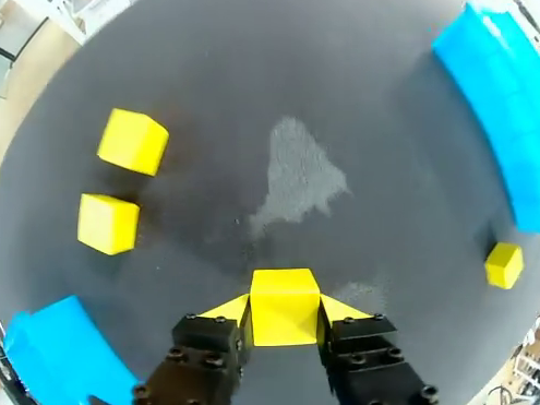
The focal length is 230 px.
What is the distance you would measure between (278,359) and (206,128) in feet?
0.56

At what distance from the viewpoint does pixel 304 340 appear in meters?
0.10

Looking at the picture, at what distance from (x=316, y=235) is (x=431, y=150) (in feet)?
0.37

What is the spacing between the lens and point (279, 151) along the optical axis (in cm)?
14.1

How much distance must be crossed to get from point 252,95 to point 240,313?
0.13 metres

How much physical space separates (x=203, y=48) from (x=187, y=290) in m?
0.17

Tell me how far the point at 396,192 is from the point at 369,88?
0.255 feet

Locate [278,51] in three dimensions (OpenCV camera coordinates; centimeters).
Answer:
(0.5, -10.9, 14.0)

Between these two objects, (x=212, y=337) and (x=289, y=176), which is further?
(x=289, y=176)

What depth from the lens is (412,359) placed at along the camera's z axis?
0.464 feet

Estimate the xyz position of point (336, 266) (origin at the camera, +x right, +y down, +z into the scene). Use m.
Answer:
(0.043, 0.042, 0.141)

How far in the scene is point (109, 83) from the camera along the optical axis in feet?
0.46

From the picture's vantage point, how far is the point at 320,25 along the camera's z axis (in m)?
0.14

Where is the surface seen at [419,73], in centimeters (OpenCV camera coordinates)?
(12.4, -11.2, 14.2)

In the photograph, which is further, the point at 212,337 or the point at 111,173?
the point at 111,173

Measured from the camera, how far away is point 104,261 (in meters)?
0.14

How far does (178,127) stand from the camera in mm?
140

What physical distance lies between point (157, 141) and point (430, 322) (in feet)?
0.82

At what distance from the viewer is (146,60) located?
0.456ft

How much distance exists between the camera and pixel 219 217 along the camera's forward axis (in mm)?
141
